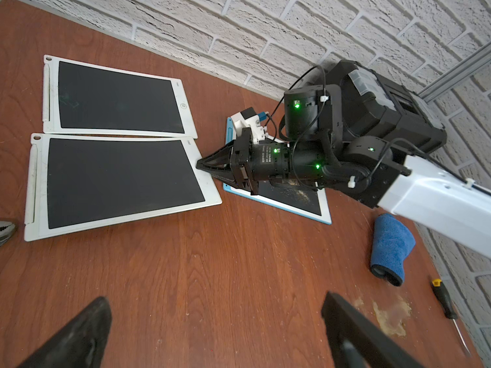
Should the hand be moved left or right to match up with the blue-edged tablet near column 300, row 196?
right
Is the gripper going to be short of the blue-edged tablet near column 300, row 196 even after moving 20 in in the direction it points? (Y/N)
N
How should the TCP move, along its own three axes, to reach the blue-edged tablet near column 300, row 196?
7.3 in right, 6.8 in down and 14.4 in forward
